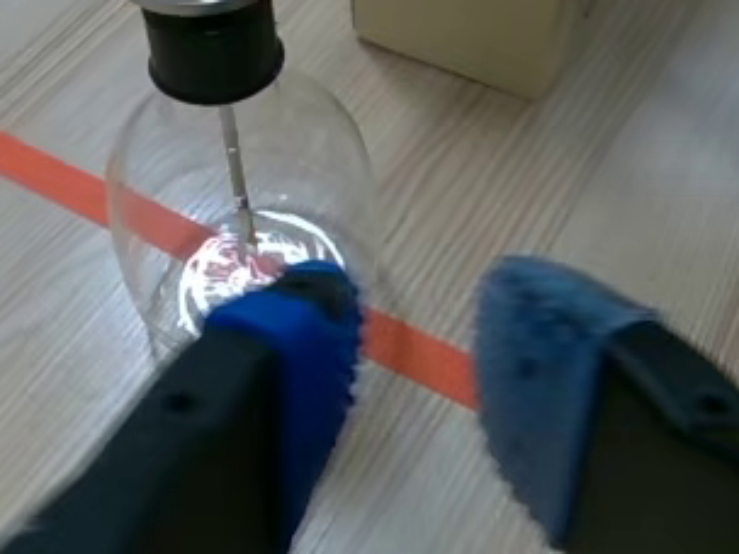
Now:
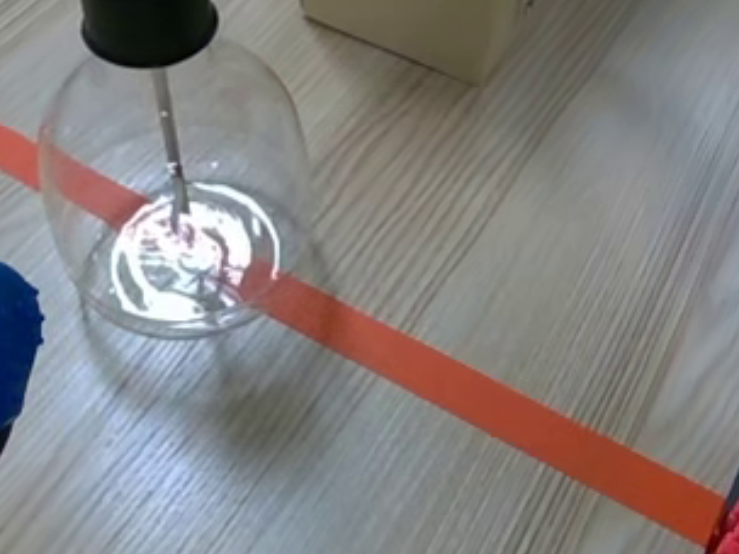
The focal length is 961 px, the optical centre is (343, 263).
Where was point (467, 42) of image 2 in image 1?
[525, 57]
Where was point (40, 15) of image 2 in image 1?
[95, 48]
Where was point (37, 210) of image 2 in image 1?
[103, 246]
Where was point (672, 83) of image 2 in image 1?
[735, 90]
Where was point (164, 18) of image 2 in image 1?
[232, 55]
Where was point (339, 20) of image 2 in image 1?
[393, 41]
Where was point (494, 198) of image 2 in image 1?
[560, 214]
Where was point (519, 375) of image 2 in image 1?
hidden
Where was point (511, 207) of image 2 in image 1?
[578, 224]
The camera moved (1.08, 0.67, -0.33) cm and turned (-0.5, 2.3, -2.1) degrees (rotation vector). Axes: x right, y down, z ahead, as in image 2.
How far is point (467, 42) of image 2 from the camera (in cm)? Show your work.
Match in image 1: (525, 57)
Lens distortion: small
Corrected for the turn = (525, 57) rotated by (0.5, -2.3, 2.1) degrees = (493, 56)
Disparity in x = 493 − 467 = 26 px
Pixels from centre = 493 − 343 = 150 px
Depth = (focal length × move right − pixels from centre × move ahead) ÷ disparity = (961 × 1.08 − 150 × (-0.33)) ÷ 26 = (1037.88 − (-49.5)) ÷ 26 = 1087.38 ÷ 26 = 41.8 cm
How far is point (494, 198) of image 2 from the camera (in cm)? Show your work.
Match in image 1: (560, 214)
Lens distortion: small
Corrected for the turn = (560, 214) rotated by (0.5, -2.3, 2.1) degrees = (522, 213)
Disparity in x = 522 − 494 = 28 px
Pixels from centre = 522 − 343 = 179 px
Depth = (focal length × move right − pixels from centre × move ahead) ÷ disparity = (961 × 1.08 − 179 × (-0.33)) ÷ 28 = (1037.88 − (-59.07)) ÷ 28 = 1096.95 ÷ 28 = 39.2 cm
